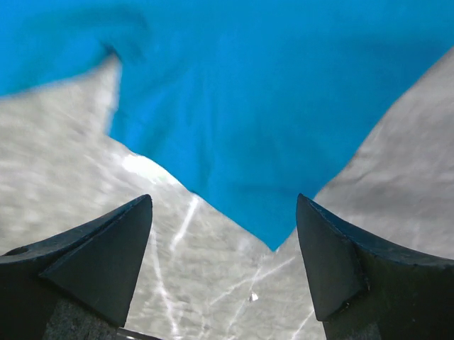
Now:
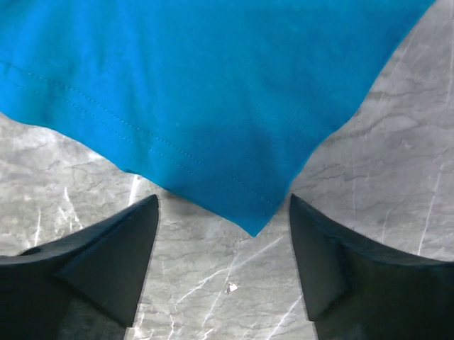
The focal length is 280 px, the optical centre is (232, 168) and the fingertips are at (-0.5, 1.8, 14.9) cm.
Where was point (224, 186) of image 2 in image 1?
[254, 209]
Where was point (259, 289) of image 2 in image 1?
[275, 302]
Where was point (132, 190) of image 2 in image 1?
[192, 206]
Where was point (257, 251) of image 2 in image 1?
[276, 266]
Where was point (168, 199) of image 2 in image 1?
[215, 216]
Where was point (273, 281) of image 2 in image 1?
[287, 296]
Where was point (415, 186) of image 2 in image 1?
[399, 226]
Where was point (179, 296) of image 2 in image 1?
[211, 299]
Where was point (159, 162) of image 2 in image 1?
[213, 186]
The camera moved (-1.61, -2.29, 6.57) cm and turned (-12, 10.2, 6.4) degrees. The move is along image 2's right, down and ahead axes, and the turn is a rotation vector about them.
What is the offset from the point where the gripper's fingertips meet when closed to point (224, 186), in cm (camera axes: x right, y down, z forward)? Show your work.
Match in image 1: (254, 209)
Lens distortion: small
Without the rotation = (254, 209) rotated by (12, -10.2, -6.4) degrees = (205, 150)
Shift in y = 150 - 186 = -36 px
Pixels from centre = 150 - 168 = -18 px
Depth = (focal length * move down - pixels from centre * move ahead) / shift = (280 * (-2.29) - (-18) * 6.57) / (-36) = (-641.2 - (-118.26)) / (-36) = -522.94 / (-36) = 14.5 cm
Right of the camera = (x - centre x) * depth / focal length = (224 - 232) * 14.5 / 280 = -0.4 cm
Down from the camera = (y - centre y) * depth / focal length = (186 - 168) * 14.5 / 280 = 0.9 cm
From the fingertips = (right, down, depth) - fingertips = (-0.4, 0.9, 14.5) - (-0.5, 1.8, 14.9) = (0.1, -0.9, -0.4) cm
Would the fingertips close on that exact spot? yes
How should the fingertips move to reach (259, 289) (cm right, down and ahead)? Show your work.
Match in image 1: (275, 302)
Lens distortion: small
Without the rotation = (275, 302) rotated by (12, -10.2, -6.4) degrees = (234, 232)
Shift in y = 232 - 289 = -57 px
Pixels from centre = 232 - 168 = 64 px
Depth = (focal length * move down - pixels from centre * move ahead) / shift = (280 * (-2.29) - 64 * 6.57) / (-57) = (-641.2 - 420.48) / (-57) = -1061.68 / (-57) = 18.6 cm
Right of the camera = (x - centre x) * depth / focal length = (259 - 232) * 18.6 / 280 = 1.8 cm
Down from the camera = (y - centre y) * depth / focal length = (289 - 168) * 18.6 / 280 = 8.0 cm
From the fingertips = (right, down, depth) - fingertips = (1.8, 8.0, 18.6) - (-0.5, 1.8, 14.9) = (2.3, 6.2, 3.7) cm
Would the fingertips close on that exact spot? no
